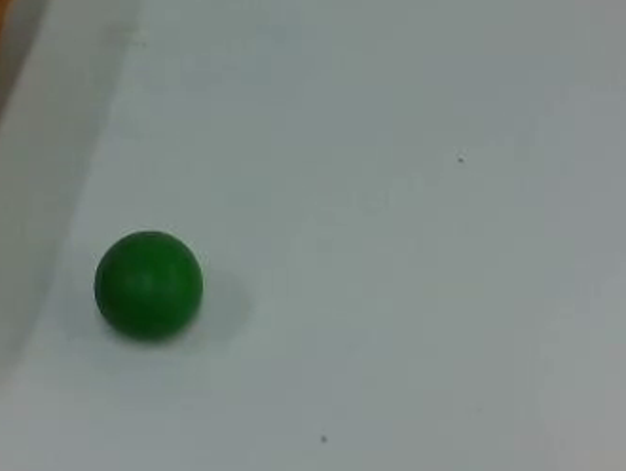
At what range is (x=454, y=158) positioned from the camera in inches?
21.94

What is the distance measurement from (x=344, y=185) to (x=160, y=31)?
14.4 cm

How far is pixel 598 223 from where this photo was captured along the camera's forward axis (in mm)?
535

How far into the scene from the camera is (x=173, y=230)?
0.512 m

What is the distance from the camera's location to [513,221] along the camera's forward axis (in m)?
0.532

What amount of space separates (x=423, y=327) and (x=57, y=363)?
15.2 cm

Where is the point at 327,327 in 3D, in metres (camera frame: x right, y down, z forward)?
(0.006, 0.038, 0.482)

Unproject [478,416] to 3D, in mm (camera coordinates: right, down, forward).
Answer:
(65, 71, 459)

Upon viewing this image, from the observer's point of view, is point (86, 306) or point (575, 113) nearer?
point (86, 306)

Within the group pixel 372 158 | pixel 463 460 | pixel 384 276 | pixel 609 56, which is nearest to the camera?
pixel 463 460

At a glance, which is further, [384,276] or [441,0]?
[441,0]

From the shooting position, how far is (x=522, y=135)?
571 mm

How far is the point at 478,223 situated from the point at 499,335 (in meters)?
0.063

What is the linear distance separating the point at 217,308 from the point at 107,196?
0.082 meters

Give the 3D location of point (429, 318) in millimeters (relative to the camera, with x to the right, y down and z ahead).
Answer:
(49, 35, 490)

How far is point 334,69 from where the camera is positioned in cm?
59.5

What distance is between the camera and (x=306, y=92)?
0.582m

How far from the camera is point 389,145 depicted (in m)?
0.560

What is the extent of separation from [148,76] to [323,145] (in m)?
0.098

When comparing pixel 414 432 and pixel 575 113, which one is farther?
pixel 575 113

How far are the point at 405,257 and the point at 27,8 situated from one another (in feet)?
0.830

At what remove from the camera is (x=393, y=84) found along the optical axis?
591 millimetres

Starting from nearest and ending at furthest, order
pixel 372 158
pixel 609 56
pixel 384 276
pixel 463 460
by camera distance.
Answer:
pixel 463 460
pixel 384 276
pixel 372 158
pixel 609 56
